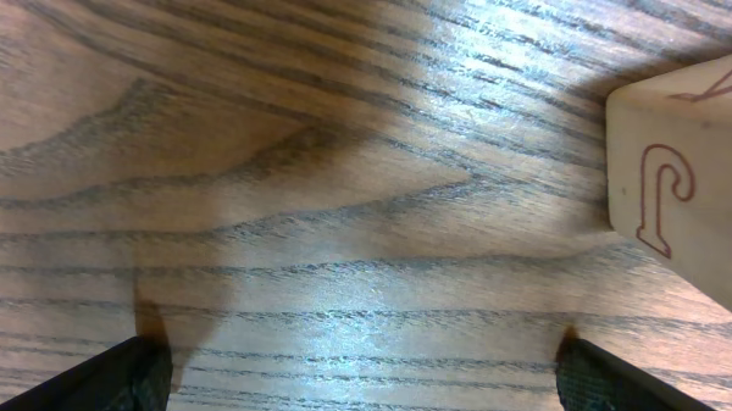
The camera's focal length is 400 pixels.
For a straight-on approach to the cream lettered block, shift the end effector 0.047 m right and 0.061 m up.
The distance between the lens and the cream lettered block is 0.056 m.
